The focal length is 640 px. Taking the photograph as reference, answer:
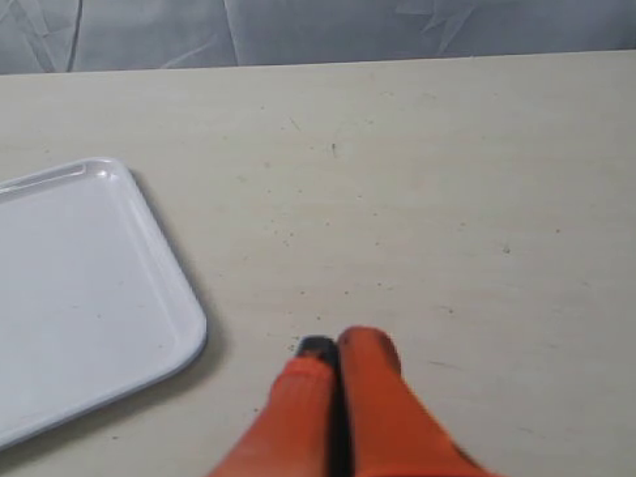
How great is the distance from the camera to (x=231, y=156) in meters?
0.503

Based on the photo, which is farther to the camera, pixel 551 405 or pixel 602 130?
pixel 602 130

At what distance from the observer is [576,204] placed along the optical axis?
41.9cm

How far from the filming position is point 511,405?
0.311 m

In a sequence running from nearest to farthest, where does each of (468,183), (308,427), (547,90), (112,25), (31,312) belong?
(308,427), (31,312), (468,183), (547,90), (112,25)

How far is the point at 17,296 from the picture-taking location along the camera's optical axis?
394 mm

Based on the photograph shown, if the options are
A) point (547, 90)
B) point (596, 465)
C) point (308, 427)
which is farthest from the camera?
point (547, 90)

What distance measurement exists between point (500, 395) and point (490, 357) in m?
0.023

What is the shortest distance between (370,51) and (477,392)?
480mm

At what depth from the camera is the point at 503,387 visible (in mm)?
319

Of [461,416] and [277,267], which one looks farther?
[277,267]

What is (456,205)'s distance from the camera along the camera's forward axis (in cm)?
42.9

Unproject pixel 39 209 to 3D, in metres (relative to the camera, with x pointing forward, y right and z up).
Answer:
(0.460, -0.195, 0.021)

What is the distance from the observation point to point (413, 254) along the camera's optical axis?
397 millimetres

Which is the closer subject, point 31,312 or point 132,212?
point 31,312

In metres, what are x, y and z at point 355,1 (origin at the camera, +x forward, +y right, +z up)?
(0.671, 0.040, 0.250)

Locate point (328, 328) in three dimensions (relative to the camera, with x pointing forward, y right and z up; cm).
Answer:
(34.6, 0.6, -4.8)

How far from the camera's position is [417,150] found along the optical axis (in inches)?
19.12

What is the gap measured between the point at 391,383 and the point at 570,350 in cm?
26.6

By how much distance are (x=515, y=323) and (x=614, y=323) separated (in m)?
0.052

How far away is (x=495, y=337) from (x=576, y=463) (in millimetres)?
74

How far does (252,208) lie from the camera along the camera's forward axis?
1.466 feet

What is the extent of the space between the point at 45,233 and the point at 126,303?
9.9 centimetres
